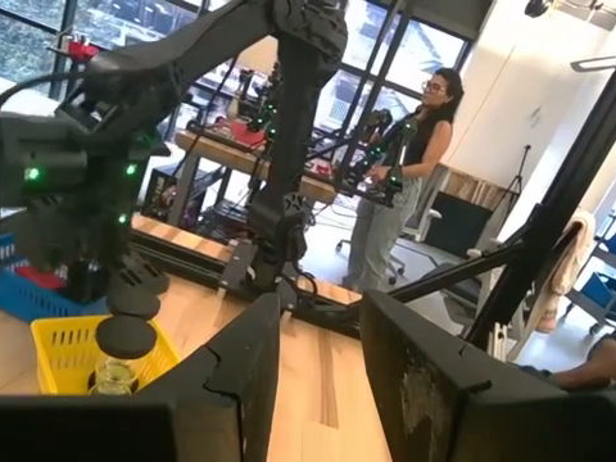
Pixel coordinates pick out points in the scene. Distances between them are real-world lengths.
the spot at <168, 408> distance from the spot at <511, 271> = 2.2 feet
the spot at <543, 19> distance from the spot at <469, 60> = 2.1 feet
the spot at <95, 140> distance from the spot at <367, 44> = 12.5 feet
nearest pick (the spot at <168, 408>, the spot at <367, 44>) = the spot at <168, 408>
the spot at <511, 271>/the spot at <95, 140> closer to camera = the spot at <95, 140>
